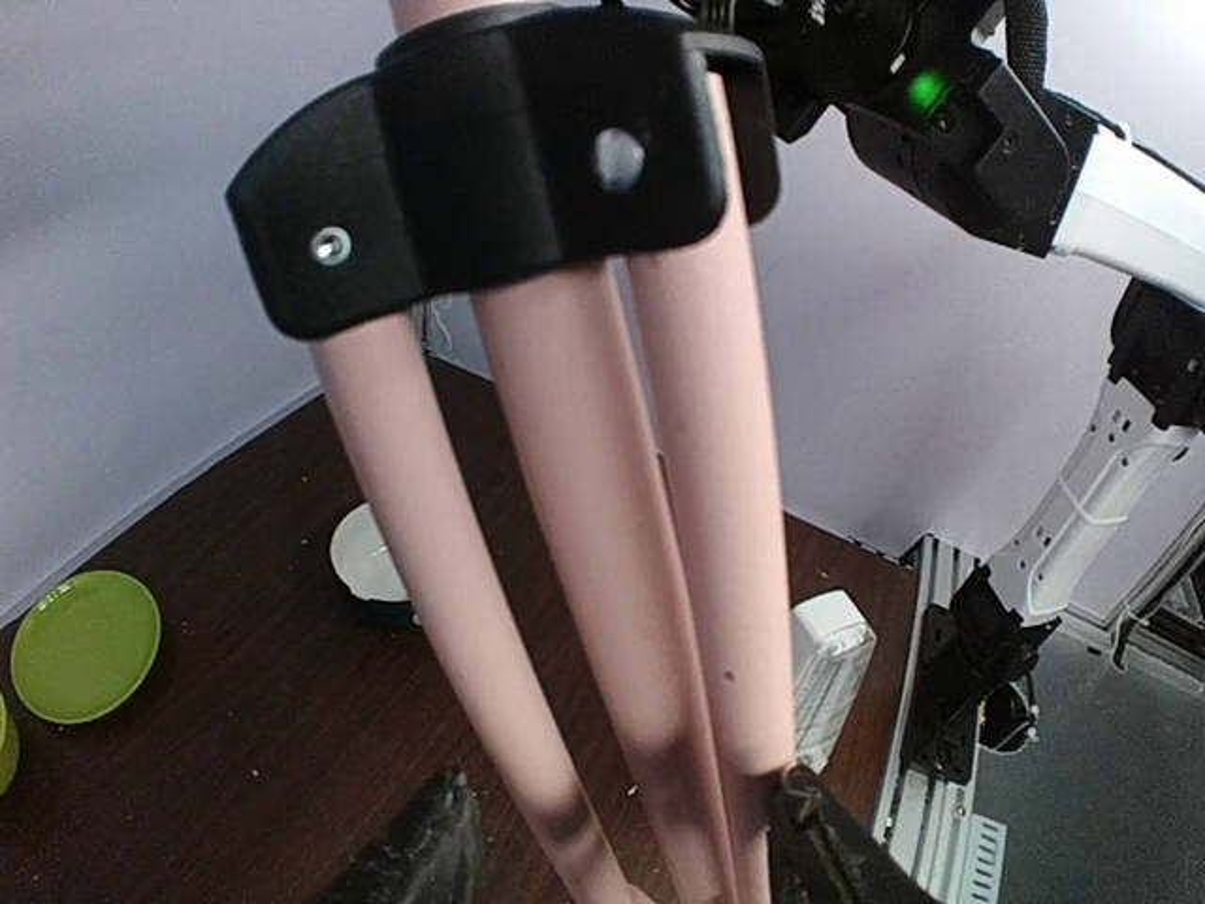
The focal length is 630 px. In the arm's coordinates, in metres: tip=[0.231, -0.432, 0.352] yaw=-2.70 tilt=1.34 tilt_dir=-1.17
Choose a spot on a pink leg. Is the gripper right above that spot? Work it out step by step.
Pink leg: at (697, 292)
Where the gripper would land: (602, 850)
Error right in the picture ≈ -0.006 m (measured in the arm's xy plane; from this camera angle, the point appears right of the landing spot)
Error up in the picture ≈ 0.016 m
Picture right, in the arm's axes = (cos(yaw), sin(yaw)) = (cos(-2.70), sin(-2.70)) = (-0.904, -0.427)
Picture up, in the arm's axes = (-sin(yaw), cos(yaw)) = (0.427, -0.904)
Move = error right * picture right + error up * picture up = -0.006 * (-0.904, -0.427) + 0.016 * (0.427, -0.904) = (0.012, -0.012) m
New position = tip + move = (0.231, -0.432) + (0.012, -0.012) = (0.243, -0.444) m
Length of the move = sqrt(0.012^2 + (-0.012)^2) = 0.017 m
Lined up (within 0.02 m)? 0.017 < 0.02, so yes
